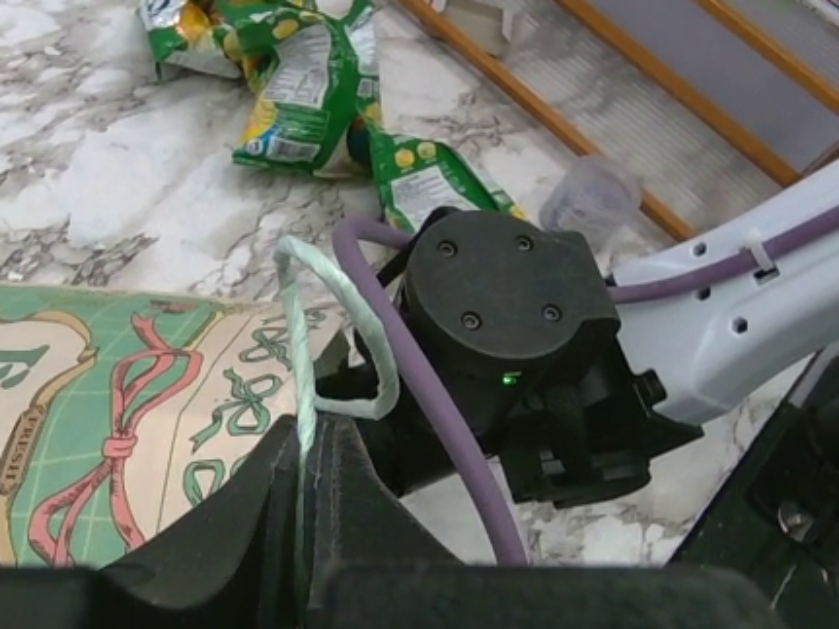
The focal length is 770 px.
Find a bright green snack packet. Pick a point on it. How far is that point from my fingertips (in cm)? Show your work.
Where the fingertips would meet: pixel (310, 432), depth ≈ 14.9 cm
Bright green snack packet: pixel (316, 78), depth ≈ 52.0 cm
Ahead = object depth - fingertip depth = 52.0 - 14.9 = 37.1 cm
Right of the fingertips ≈ -1.4 cm
Down from the fingertips ≈ -19.5 cm
Distance = sqrt(ahead^2 + right^2 + down^2) = sqrt(37.1^2 + (-1.4)^2 + (-19.5)^2) = 41.9 cm
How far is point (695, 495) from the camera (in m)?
0.51
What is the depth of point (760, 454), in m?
0.54
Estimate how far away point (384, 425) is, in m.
0.27
